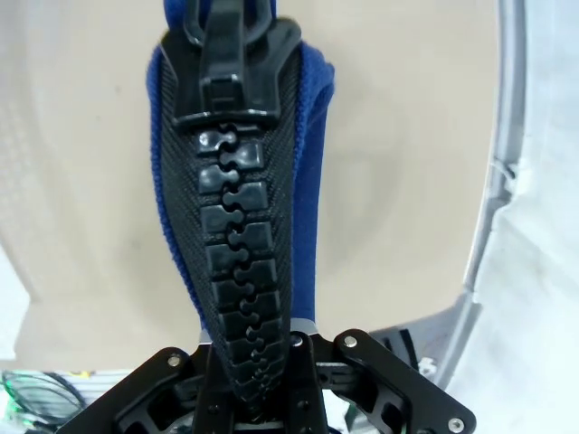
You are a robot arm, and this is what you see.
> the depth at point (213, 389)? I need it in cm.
approximately 8.4 centimetres
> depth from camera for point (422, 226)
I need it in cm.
approximately 25.6 centimetres
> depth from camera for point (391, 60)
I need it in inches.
approximately 7.9 inches
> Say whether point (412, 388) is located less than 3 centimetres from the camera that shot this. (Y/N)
N
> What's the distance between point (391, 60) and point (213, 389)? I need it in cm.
approximately 21.9 centimetres
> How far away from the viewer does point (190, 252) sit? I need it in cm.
approximately 6.9 centimetres
